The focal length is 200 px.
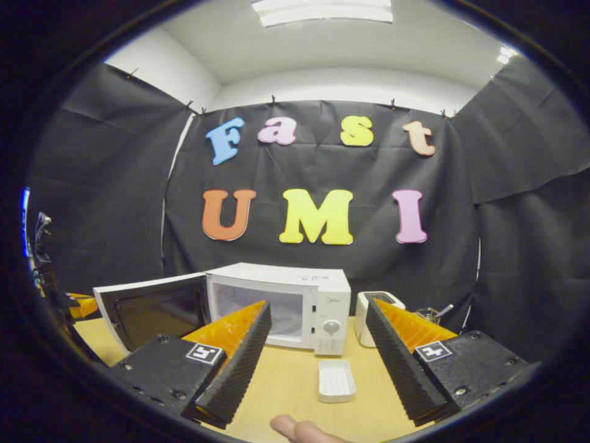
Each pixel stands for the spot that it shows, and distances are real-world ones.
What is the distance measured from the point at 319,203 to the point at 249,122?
75.6cm

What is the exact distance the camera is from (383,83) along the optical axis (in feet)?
3.521

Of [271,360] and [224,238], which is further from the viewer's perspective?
[224,238]

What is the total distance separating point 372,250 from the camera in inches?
33.59

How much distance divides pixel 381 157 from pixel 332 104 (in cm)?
50.9

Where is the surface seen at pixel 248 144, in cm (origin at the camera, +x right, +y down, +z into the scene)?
(-27.8, -50.8, 105.5)

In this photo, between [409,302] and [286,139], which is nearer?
[409,302]

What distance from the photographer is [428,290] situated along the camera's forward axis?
2.547 feet

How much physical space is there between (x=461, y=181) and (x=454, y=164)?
0.125m

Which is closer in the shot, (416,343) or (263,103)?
(416,343)

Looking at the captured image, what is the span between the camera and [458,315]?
694mm

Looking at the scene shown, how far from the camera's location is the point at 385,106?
39.05 inches

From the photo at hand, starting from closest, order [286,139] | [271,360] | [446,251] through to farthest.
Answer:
[271,360]
[446,251]
[286,139]

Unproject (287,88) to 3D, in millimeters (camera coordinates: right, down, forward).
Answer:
(-82, -1235, 1265)

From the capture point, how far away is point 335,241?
899 mm

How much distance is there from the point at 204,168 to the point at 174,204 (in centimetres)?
30.2

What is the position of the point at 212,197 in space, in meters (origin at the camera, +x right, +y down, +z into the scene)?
(-0.454, -0.152, 1.013)

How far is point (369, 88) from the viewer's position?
1067 mm

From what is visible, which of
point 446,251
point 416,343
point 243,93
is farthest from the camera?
point 243,93

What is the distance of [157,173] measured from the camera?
37.41 inches

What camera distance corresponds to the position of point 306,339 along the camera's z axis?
446 millimetres

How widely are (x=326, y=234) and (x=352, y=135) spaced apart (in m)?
0.649

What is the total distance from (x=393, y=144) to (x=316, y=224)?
0.680 metres
